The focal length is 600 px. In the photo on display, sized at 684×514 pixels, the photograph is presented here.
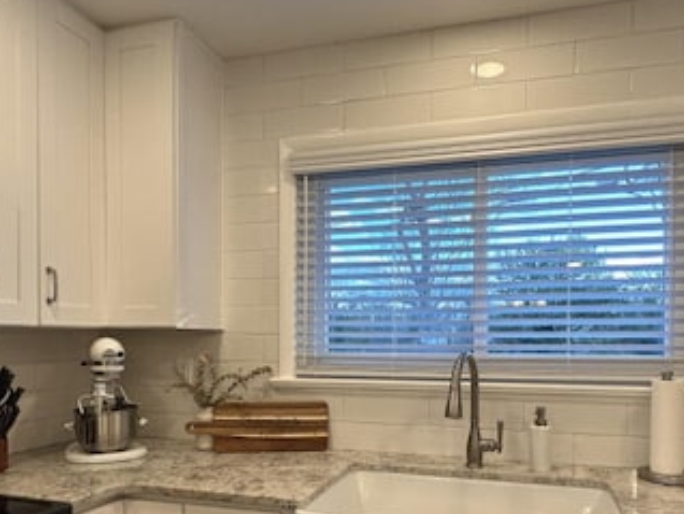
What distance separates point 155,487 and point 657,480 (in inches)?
56.7

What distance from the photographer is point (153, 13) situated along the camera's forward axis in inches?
86.0

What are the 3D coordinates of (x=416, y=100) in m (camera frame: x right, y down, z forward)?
(0.27, -0.54, 2.22)

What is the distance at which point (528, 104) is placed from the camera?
6.84 ft

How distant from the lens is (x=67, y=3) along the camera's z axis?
6.96 feet

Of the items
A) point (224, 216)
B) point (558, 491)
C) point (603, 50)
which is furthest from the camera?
point (224, 216)

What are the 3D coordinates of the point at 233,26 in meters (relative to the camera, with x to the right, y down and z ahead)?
(-0.37, -0.78, 2.26)

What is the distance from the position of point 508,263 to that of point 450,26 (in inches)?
33.1

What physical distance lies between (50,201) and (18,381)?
2.16 ft

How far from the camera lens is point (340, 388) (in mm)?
2164

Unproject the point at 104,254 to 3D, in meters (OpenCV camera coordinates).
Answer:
(-0.83, 0.01, 2.17)

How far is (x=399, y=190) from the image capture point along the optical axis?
2.26 metres

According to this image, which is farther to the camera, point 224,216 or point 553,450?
point 224,216

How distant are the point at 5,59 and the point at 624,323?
79.7 inches

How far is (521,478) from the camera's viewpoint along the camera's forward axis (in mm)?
1708

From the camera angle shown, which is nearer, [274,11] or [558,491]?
[558,491]

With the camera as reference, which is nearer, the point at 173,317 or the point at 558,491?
the point at 558,491

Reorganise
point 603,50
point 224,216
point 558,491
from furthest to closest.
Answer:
point 224,216 → point 603,50 → point 558,491

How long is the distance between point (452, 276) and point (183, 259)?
95 cm

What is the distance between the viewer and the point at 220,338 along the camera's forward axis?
7.80 feet

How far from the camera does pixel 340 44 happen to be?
7.71 ft

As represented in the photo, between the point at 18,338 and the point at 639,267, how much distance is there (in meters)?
2.14

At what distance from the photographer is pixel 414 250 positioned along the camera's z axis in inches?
86.9
